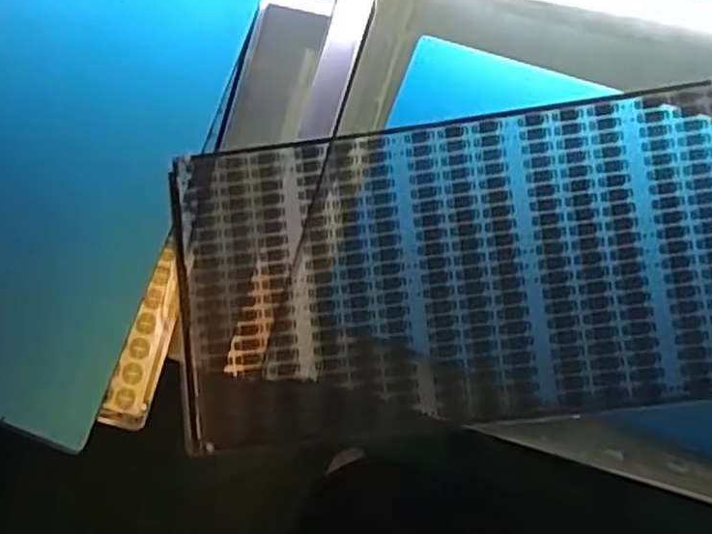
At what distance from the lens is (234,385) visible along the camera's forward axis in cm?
57.3

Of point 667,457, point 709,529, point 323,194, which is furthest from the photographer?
point 709,529

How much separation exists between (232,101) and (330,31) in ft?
0.353

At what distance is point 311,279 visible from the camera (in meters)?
0.585

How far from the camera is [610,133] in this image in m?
0.580

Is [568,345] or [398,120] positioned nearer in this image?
[568,345]

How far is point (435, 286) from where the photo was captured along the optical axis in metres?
0.570

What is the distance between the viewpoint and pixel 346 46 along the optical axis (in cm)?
62.9

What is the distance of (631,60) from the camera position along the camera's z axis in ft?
1.926

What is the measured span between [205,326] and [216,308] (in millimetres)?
18

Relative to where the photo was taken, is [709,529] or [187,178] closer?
[187,178]

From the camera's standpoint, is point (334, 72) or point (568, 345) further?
point (334, 72)

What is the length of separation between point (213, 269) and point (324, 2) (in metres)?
0.261

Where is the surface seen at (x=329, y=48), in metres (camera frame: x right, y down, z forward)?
(-0.023, -0.191, 0.630)

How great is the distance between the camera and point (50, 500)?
135.0 centimetres

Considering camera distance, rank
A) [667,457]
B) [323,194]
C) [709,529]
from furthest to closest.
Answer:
1. [709,529]
2. [323,194]
3. [667,457]

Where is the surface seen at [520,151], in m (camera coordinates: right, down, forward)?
(0.137, -0.095, 0.586)

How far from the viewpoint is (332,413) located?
22.32 inches

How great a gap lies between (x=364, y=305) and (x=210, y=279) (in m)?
0.136

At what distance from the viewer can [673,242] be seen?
55.5 centimetres

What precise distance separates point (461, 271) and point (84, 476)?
1.123 m

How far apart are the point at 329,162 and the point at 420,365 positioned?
19.1cm

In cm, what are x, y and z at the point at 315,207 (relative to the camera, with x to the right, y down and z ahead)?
(-3.5, -5.0, 59.9)
